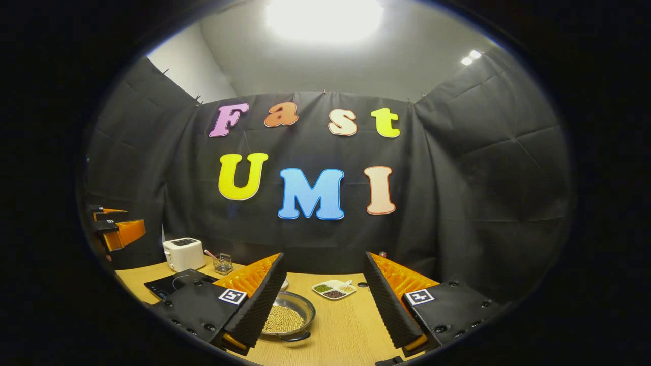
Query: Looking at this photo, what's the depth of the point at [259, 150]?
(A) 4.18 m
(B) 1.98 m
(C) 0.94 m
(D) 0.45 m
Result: C
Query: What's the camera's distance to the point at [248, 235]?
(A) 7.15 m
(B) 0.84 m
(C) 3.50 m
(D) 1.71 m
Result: B
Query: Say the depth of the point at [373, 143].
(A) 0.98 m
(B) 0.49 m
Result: A
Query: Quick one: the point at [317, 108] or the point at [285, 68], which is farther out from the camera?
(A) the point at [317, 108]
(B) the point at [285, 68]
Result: B
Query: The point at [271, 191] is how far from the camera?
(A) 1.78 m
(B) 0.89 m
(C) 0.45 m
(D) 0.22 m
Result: B
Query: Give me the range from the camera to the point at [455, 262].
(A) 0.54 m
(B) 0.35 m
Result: A
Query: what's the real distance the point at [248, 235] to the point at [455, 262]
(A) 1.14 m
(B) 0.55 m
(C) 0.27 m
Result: A
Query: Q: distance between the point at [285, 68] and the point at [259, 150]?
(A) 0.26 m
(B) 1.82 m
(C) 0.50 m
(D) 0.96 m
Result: B
